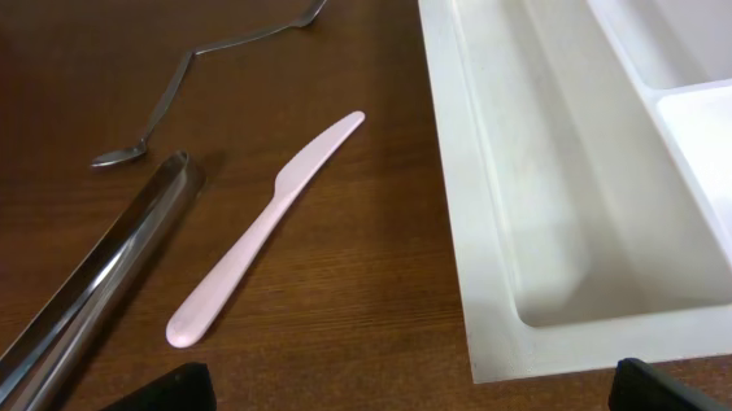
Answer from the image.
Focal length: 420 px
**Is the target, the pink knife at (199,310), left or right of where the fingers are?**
left

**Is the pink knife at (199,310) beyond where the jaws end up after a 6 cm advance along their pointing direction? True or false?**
true

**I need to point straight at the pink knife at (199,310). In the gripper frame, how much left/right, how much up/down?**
left 11.2 cm, then down 5.9 cm

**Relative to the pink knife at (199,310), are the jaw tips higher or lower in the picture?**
lower

